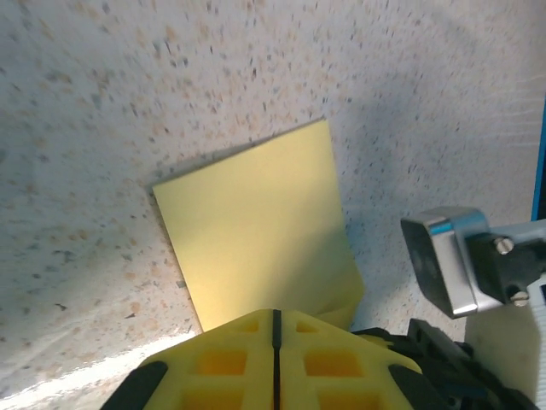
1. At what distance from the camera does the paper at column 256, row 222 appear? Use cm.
roughly 14.5 centimetres
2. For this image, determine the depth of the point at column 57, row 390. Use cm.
roughly 10.0 centimetres
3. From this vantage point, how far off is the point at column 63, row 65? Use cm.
roughly 9.2 centimetres
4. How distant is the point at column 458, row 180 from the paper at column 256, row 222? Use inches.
roughly 8.9 inches
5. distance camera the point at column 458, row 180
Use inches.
roughly 11.5 inches
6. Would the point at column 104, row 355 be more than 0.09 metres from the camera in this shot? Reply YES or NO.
YES
